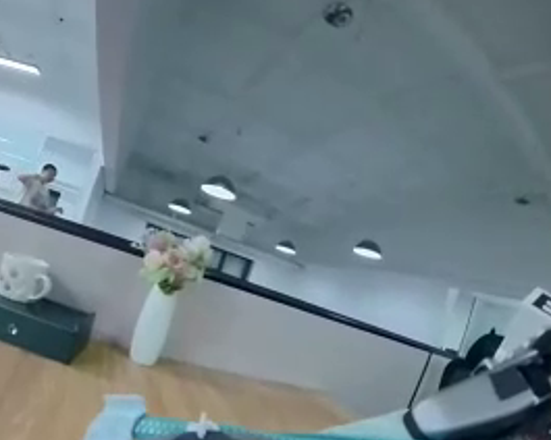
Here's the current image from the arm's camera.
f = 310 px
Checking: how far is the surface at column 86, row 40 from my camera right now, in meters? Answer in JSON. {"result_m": 3.208}
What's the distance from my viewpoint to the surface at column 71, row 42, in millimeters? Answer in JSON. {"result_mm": 3219}
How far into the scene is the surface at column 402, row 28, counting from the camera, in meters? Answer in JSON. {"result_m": 2.587}
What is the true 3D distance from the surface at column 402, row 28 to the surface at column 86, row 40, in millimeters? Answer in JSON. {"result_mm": 3380}
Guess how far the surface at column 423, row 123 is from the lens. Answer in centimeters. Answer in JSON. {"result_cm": 355.3}
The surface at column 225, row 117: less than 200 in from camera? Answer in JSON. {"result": true}
